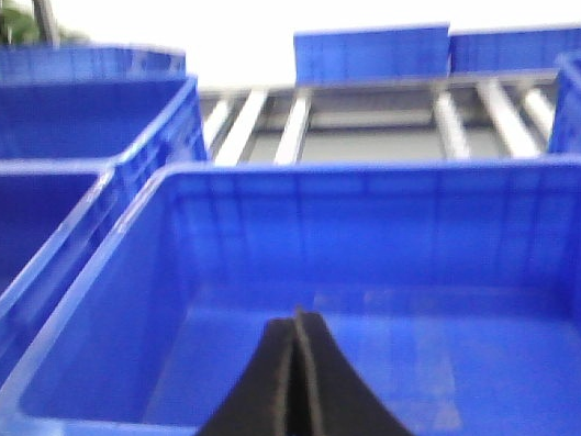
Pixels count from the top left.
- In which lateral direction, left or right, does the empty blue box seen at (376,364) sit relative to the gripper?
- Hmm, right.
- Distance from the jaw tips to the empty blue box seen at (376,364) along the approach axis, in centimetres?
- Around 34.6 cm to go.
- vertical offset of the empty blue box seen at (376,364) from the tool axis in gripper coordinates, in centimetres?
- Move 25.8 cm down.
